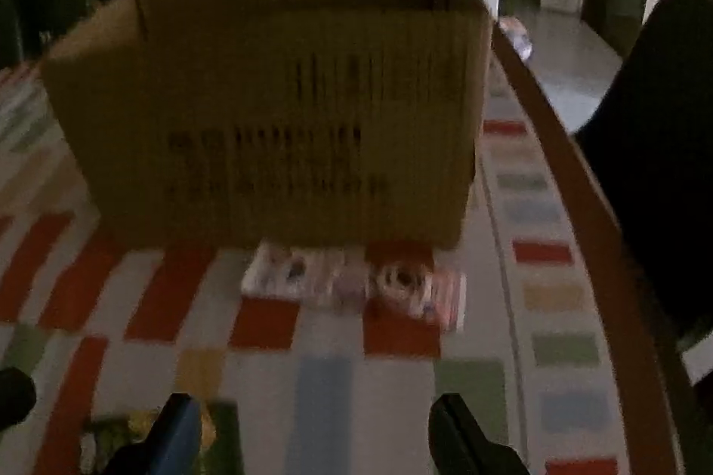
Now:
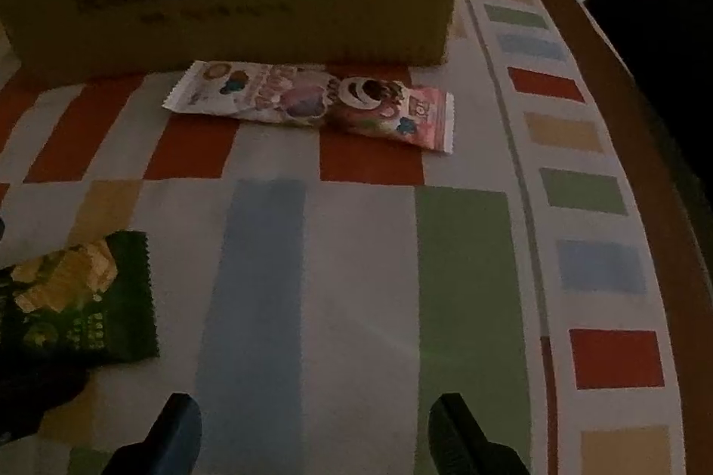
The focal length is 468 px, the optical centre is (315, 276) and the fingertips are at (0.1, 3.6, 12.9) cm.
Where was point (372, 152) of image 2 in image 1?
[402, 331]
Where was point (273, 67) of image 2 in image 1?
[325, 255]
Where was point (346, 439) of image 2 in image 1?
out of view
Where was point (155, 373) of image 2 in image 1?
out of view
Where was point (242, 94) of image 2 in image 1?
[302, 281]
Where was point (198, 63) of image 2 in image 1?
[264, 246]
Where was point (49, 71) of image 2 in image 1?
[129, 231]
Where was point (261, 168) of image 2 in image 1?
[319, 345]
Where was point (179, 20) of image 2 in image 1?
[248, 213]
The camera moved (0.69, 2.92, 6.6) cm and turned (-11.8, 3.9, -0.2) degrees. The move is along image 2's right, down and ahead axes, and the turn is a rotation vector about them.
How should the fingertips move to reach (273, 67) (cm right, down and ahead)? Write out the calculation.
In image 1: (325, 255)
Lens distortion: too large to triangulate
Estimated depth: about 20.2 cm
Right of the camera: about -1.9 cm
Down from the camera: about -9.8 cm
From the fingertips = (right, down, depth) - fingertips = (-1.9, -9.8, 20.2) - (0.1, 3.6, 12.9) = (-2.0, -13.4, 7.3) cm
Between the fingers? no
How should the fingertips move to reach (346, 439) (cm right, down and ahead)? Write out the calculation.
In image 1: out of view, so can't triangulate
Estimated depth: about 13.3 cm
Right of the camera: about 0.9 cm
Down from the camera: about 4.9 cm
From the fingertips = (right, down, depth) - fingertips = (0.9, 4.9, 13.3) - (0.1, 3.6, 12.9) = (0.8, 1.3, 0.4) cm
Between the fingers? maybe
